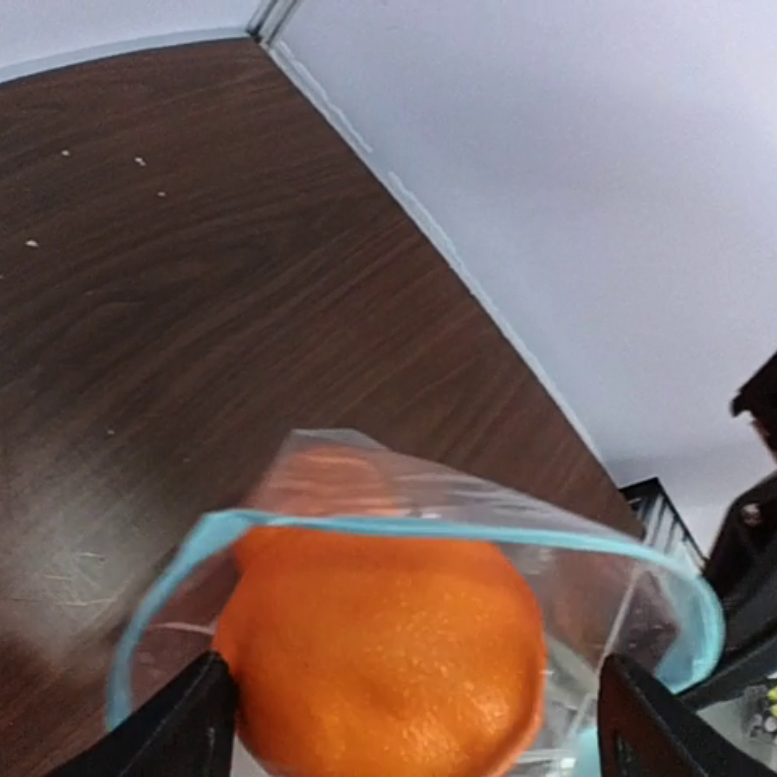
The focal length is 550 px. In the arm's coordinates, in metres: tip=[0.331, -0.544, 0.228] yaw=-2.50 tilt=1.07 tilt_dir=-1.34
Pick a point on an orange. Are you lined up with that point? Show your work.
Orange: pixel (384, 656)
Where the gripper would land if it went straight down: (416, 687)
Gap right in the image ≈ -0.012 m
Gap up in the image ≈ 0.005 m
Image right, in the arm's axes = (cos(yaw), sin(yaw)) = (cos(-2.50), sin(-2.50)) = (-0.801, -0.598)
Image up, in the arm's axes = (-sin(yaw), cos(yaw)) = (0.598, -0.801)
Move = gap right × image right + gap up × image up = -0.012 × (-0.801, -0.598) + 0.005 × (0.598, -0.801) = (0.013, 0.003) m
Target = tip + move = (0.331, -0.544) + (0.013, 0.003) = (0.344, -0.541) m
Length of the move = √(0.013² + 0.003²) = 0.013 m
Lined up (within 0.02 m)? 0.013 < 0.02, so yes
